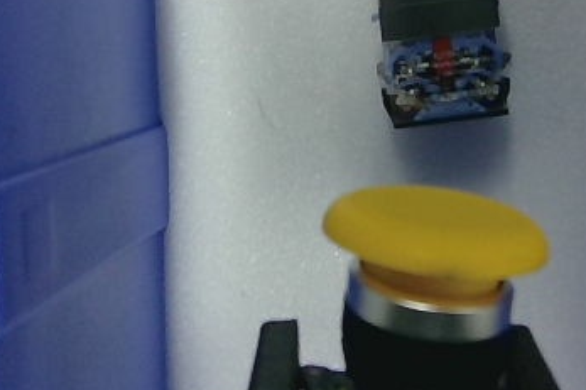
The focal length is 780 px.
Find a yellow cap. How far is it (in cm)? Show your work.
Location: (426, 240)
Opposite edges: (336, 242), (548, 242)
Size in pixels = 548 − 336 = 212 px
Real size ≈ 3.9 cm
Depth = focal length × real size / size in pixels = 780 × 3.9 / 212 = 14.3 cm
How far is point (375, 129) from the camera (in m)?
0.249
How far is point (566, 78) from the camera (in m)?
0.243
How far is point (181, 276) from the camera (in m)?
0.254
